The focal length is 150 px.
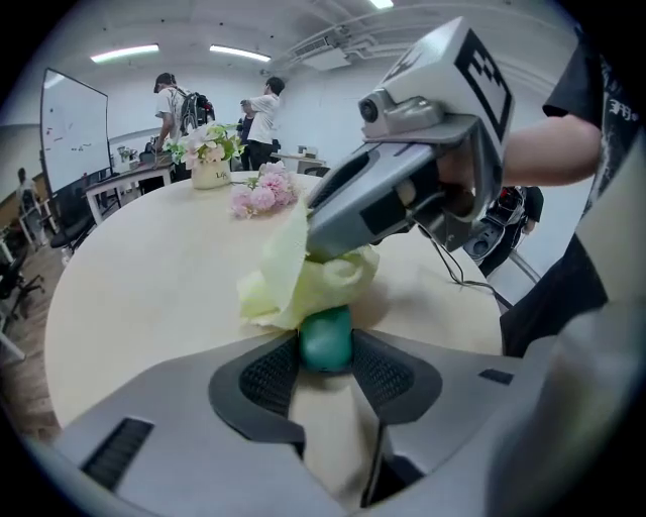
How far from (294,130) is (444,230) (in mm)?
5000

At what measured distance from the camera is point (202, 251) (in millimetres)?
166

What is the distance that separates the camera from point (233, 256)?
0.559ft

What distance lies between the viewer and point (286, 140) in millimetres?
3880

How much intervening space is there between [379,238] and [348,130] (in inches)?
142.91

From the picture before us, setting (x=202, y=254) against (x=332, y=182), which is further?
(x=202, y=254)

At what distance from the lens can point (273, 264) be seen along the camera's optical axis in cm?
8.9

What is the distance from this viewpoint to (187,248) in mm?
165

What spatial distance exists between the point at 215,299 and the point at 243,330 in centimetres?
4.4

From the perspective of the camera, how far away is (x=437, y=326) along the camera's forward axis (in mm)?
138

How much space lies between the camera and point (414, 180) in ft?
0.222

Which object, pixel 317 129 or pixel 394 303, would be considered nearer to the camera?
pixel 394 303

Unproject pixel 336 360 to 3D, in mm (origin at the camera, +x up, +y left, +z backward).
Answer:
(-68, -9, -88)

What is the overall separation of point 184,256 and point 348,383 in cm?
22.0

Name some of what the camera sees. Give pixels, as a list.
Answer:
- cloth (287,287)

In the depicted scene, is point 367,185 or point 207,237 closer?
point 367,185

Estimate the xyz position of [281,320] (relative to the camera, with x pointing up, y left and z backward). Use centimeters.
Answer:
(-4.3, 2.7, -9.6)

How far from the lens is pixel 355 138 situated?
8.411 ft
